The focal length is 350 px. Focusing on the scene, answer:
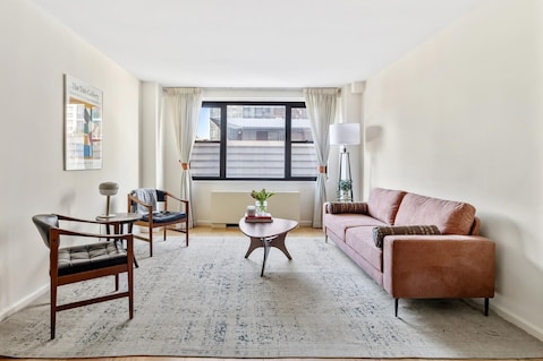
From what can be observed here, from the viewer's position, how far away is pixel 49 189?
123 inches

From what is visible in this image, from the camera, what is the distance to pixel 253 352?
2240mm

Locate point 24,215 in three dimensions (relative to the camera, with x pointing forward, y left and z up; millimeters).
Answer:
(2782, 2009, -284)

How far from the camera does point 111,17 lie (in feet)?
10.1

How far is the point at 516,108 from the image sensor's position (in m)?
2.65

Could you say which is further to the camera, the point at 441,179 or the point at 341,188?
the point at 341,188

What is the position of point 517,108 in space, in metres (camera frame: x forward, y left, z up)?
(2.64, -1.77, 0.53)

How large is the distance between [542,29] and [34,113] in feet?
12.7

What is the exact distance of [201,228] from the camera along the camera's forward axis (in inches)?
243

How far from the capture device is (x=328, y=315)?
2.78 m

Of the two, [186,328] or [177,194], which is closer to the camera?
[186,328]

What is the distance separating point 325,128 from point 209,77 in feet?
7.35

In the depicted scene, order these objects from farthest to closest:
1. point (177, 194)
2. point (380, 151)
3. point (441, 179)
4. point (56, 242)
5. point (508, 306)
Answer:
point (177, 194) → point (380, 151) → point (441, 179) → point (508, 306) → point (56, 242)

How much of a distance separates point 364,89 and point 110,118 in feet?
12.9

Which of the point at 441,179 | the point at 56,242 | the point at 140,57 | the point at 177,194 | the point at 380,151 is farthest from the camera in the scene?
the point at 177,194

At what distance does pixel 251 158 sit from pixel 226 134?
0.65m

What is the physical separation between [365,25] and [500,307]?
8.65 feet

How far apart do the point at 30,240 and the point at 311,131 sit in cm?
477

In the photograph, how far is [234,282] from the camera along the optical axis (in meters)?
3.45

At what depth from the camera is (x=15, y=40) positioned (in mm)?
2608

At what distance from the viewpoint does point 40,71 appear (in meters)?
2.96

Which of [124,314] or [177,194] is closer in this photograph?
[124,314]

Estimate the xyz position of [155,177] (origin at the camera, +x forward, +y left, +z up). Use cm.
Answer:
(581, 194, 6)
